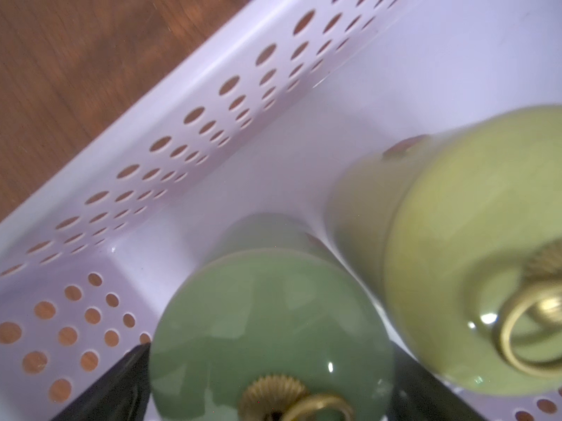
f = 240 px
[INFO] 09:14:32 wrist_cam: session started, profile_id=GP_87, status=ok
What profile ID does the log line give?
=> GP_87
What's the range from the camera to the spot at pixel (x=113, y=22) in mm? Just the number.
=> 133
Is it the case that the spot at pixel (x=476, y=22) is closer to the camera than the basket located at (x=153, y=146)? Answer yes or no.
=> No
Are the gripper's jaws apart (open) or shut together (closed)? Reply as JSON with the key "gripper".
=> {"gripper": "open"}
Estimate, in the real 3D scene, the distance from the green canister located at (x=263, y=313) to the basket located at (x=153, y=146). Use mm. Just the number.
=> 65
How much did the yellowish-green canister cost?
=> Can't tell from the photo.
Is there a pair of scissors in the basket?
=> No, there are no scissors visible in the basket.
